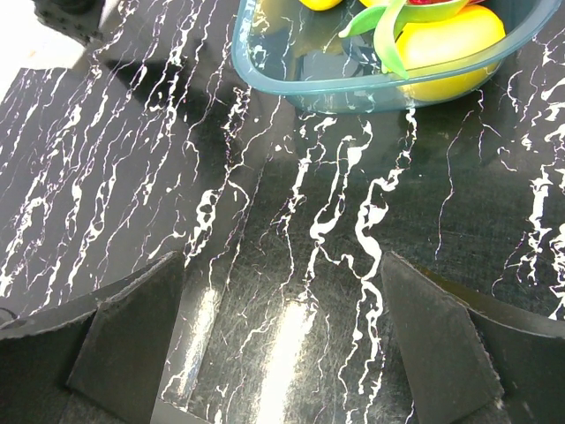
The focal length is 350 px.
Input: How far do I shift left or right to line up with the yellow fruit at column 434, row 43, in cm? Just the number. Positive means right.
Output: 10.7
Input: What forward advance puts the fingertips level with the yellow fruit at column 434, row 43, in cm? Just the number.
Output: 16.5
